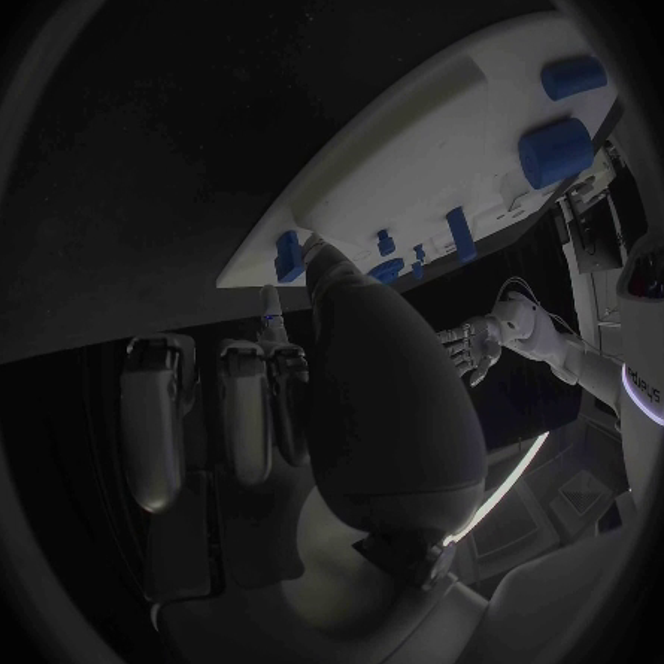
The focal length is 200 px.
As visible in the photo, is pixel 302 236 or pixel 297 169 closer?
pixel 297 169

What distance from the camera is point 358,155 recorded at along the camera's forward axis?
0.077 meters

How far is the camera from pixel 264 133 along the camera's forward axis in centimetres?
6.7

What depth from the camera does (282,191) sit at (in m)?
0.106

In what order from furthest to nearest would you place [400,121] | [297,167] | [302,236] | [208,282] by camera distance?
1. [208,282]
2. [302,236]
3. [297,167]
4. [400,121]

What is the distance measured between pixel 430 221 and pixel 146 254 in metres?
0.225

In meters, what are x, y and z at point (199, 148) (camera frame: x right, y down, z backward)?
(-0.055, -0.062, -0.058)

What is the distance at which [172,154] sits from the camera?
5.3cm

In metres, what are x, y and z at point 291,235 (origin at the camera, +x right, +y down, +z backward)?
(-0.028, -0.055, -0.132)

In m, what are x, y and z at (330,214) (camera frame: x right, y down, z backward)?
(0.000, -0.053, -0.105)

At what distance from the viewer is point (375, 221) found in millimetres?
130

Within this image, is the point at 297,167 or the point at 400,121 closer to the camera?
the point at 400,121

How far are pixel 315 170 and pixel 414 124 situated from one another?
0.051 m

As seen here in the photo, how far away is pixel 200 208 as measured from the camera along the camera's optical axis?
8.8cm

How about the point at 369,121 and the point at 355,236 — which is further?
the point at 355,236

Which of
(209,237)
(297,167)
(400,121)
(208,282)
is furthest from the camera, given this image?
(208,282)

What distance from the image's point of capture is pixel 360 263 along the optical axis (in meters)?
0.258

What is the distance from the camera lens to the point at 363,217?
0.119m

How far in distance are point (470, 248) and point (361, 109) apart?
0.129 metres

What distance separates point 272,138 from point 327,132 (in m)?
0.027

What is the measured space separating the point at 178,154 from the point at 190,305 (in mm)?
179

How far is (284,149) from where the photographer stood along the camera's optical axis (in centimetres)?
7.9
